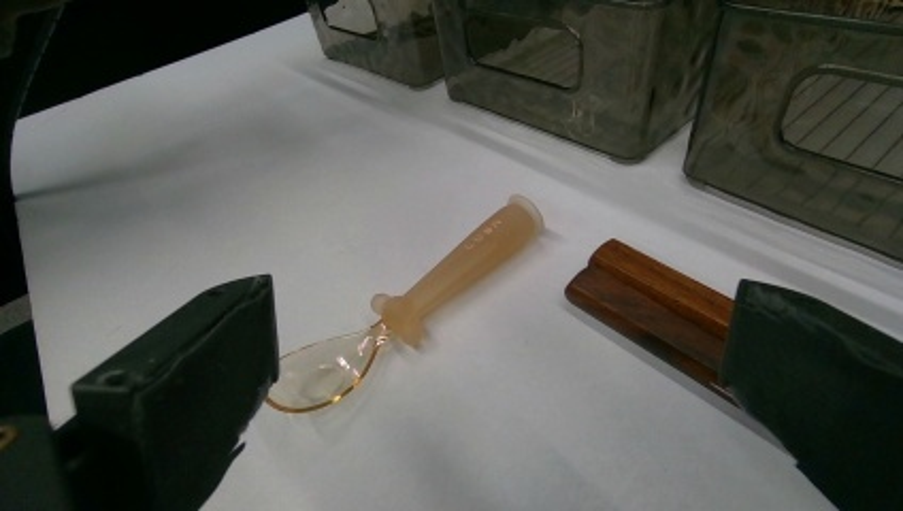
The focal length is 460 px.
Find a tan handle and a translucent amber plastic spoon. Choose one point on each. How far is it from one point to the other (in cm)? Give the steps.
Tan handle: at (503, 235), depth ≈ 19.2 cm
Translucent amber plastic spoon: at (324, 369), depth ≈ 17.5 cm
Gap in the image plane ≈ 8.6 cm
Depth gap = 19.2 - 17.5 = 1.7 cm
Distance = √(gap in the image plane² + depth gap²) = √(8.6² + 1.7²) = 8.8 cm
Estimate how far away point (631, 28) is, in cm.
19.3
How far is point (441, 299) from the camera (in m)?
0.186
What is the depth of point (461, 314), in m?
0.182
